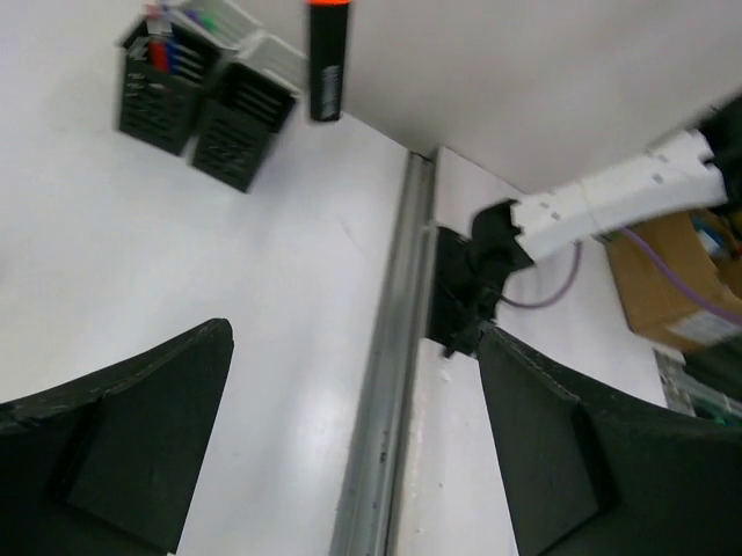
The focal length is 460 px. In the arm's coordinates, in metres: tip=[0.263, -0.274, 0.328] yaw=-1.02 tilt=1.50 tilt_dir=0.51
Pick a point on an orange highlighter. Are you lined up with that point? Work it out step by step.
Orange highlighter: at (333, 52)
Where the gripper would land if lowered straight down: (193, 490)
Error right in the image ~ -0.011 m (as if seen from straight overhead; perspective puts the point's pixel right of the landing spot)
Error up in the image ~ 0.186 m
Image right, in the arm's axes = (cos(yaw), sin(yaw)) = (cos(-1.02), sin(-1.02)) = (0.523, -0.852)
Image up, in the arm's axes = (-sin(yaw), cos(yaw)) = (0.852, 0.523)
Move = error right * image right + error up * image up = -0.011 * (0.523, -0.852) + 0.186 * (0.852, 0.523) = (0.153, 0.107) m
New position = tip + move = (0.263, -0.274) + (0.153, 0.107) = (0.416, -0.167) m
Distance to move = sqrt(0.153**2 + 0.107**2) = 0.187 m
Lined up (within 0.02 m)? 0.187 >= 0.02, so no
